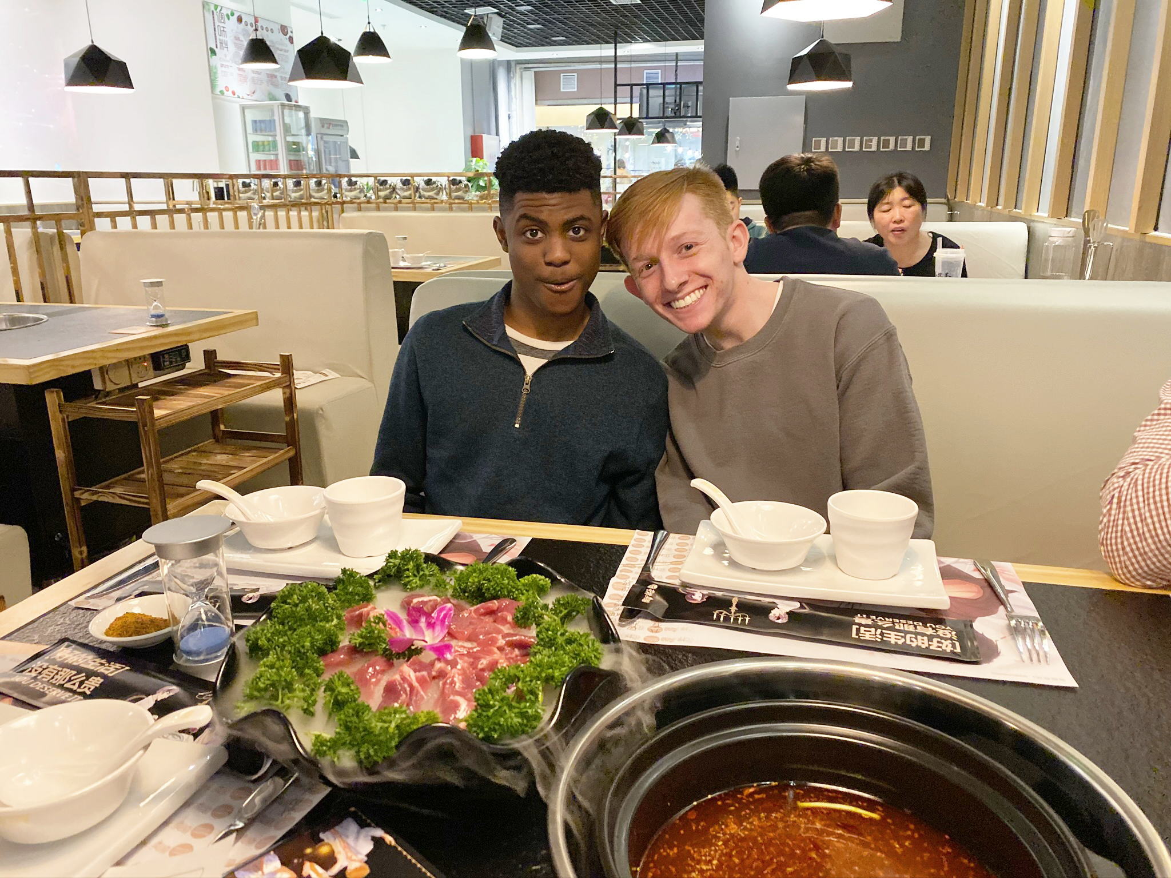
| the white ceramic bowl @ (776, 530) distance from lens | 118 cm |
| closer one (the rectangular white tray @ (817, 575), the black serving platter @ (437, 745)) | the black serving platter |
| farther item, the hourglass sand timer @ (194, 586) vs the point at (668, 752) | the hourglass sand timer @ (194, 586) |
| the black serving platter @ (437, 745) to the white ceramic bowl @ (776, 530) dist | 53 cm |
